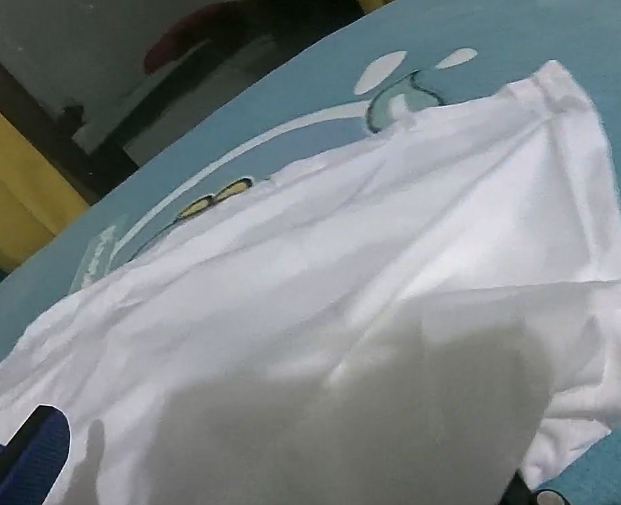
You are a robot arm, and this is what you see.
The direct distance between the surface at [348, 233] and the surface at [381, 201] works out to 20mm.
The Euclidean distance from the surface at [452, 118] to the surface at [365, 86] measures 108mm.
The range from the camera to the surface at [3, 296] is 480mm.
The depth of the surface at [44, 293] is 369mm.
The estimated depth of the surface at [348, 233] from the camera is 166mm.
